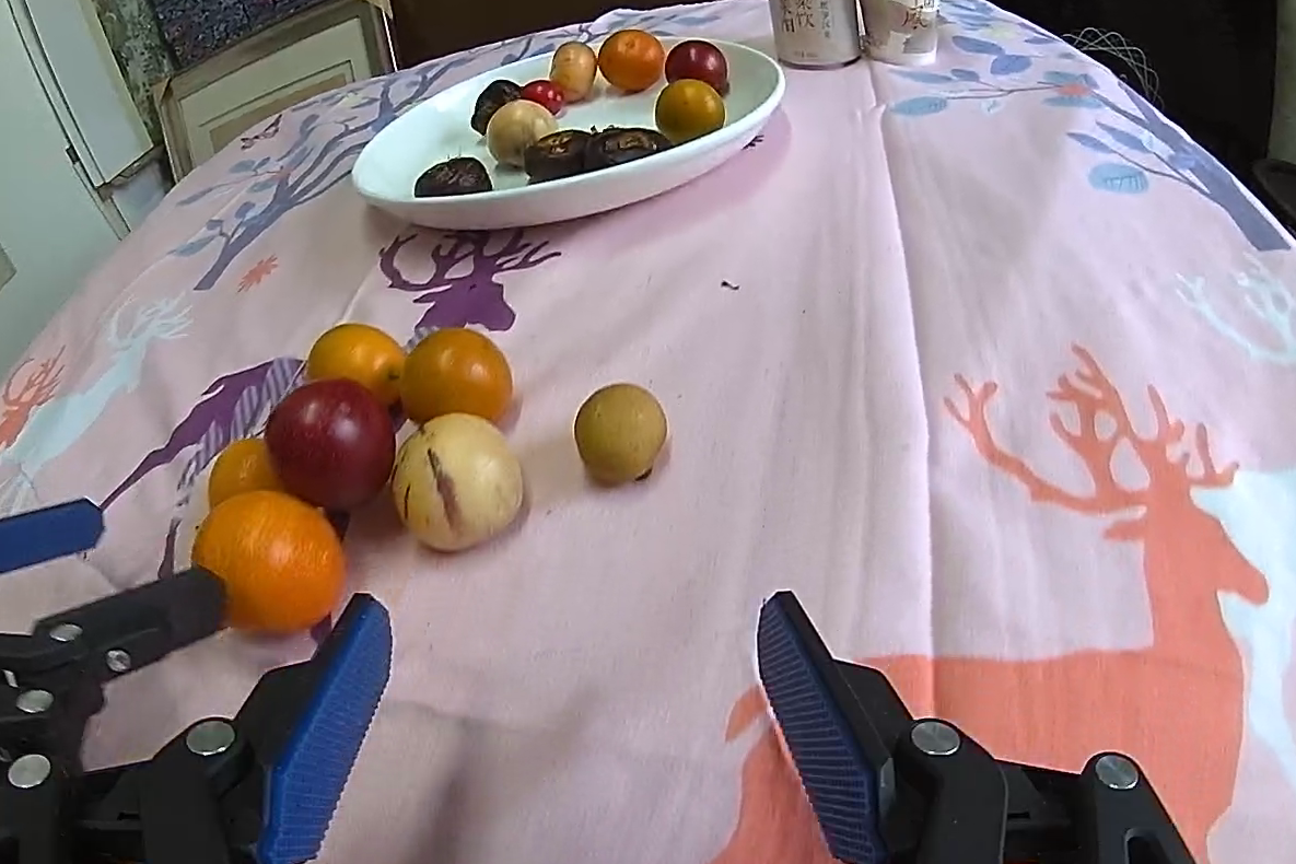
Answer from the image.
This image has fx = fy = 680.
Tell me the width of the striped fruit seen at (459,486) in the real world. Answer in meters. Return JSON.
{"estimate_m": 0.038}
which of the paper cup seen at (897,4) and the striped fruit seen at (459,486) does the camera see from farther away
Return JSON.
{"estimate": "paper cup"}
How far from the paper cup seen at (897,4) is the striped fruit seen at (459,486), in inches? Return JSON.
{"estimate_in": 16.8}
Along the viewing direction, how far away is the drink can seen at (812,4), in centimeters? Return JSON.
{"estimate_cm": 37.5}
